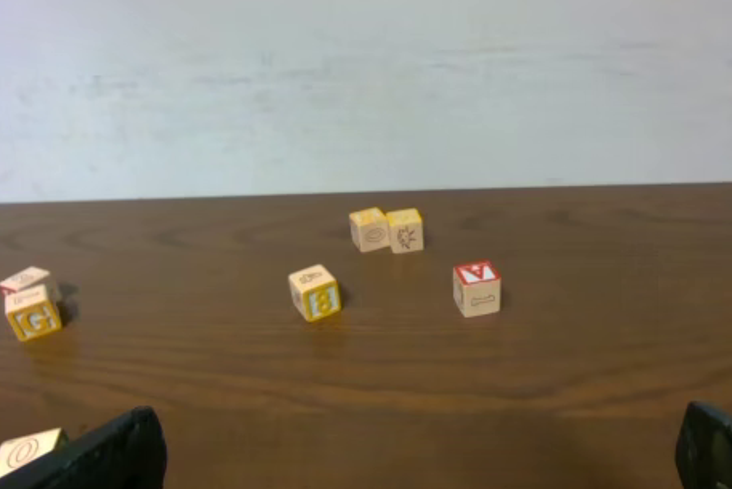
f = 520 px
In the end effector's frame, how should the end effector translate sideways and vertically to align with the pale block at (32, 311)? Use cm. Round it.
left 30; down 14
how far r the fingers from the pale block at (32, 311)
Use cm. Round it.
43
